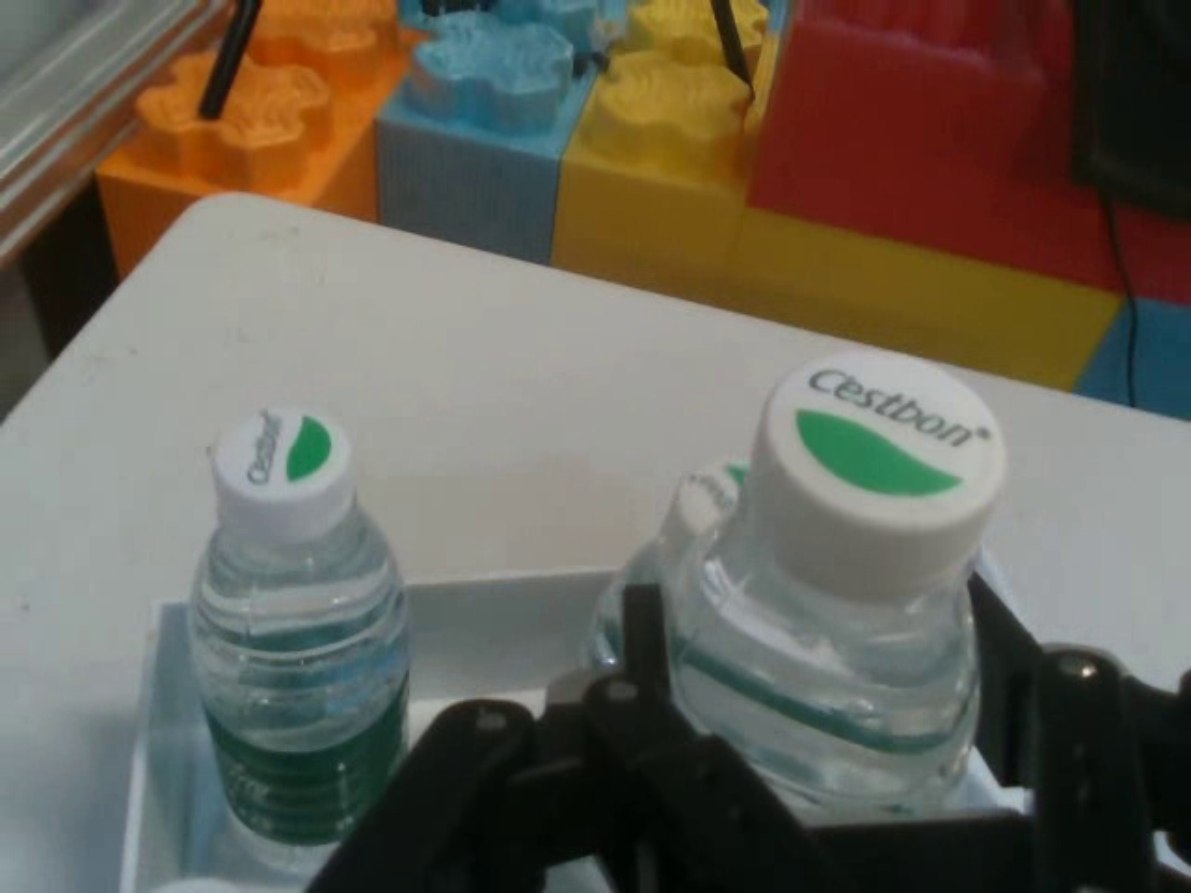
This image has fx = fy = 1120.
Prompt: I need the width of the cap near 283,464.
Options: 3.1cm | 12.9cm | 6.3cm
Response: 3.1cm

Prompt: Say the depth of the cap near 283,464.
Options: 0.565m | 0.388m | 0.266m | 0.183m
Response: 0.266m

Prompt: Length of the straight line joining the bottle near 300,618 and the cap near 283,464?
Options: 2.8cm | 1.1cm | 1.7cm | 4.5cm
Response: 4.5cm

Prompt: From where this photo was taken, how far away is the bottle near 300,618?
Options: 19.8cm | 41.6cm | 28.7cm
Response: 28.7cm

